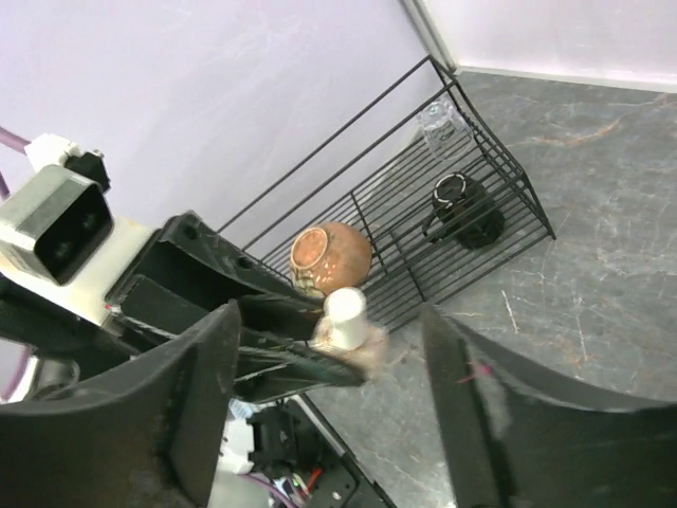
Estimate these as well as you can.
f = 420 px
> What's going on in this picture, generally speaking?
A robot arm with a black gripper reaches in near a wire rack that holds a brown pot, a black mug and a clear glass, while another gripper's dark fingers frame the bottom of the view.
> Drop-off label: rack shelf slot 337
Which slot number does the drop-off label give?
The label gives slot 337.
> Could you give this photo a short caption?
Robot grippers work beside a black wire rack holding a few vessels on a grey marbled surface.
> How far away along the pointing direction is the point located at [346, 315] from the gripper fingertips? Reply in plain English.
Around 1.5 cm to go.
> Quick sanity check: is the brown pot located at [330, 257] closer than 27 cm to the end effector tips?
No
